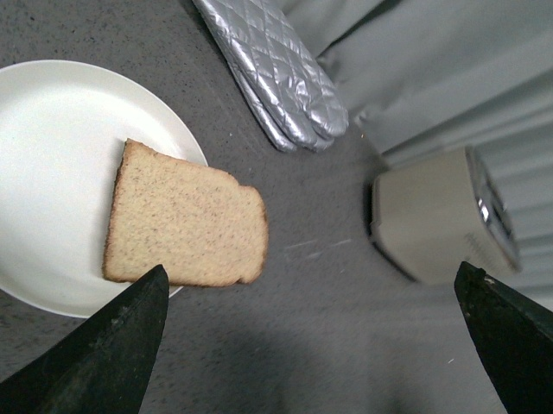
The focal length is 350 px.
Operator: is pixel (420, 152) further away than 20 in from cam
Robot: yep
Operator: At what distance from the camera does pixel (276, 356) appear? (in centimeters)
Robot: Looks like 34.7 cm.
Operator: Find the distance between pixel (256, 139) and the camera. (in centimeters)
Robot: Around 41.9 cm.
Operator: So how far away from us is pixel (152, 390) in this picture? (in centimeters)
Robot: Estimated at 24.5 cm.
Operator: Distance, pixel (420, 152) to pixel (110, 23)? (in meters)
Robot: Close to 0.602 m.
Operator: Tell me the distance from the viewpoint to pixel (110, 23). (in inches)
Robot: It's roughly 12.0 in from the lens.
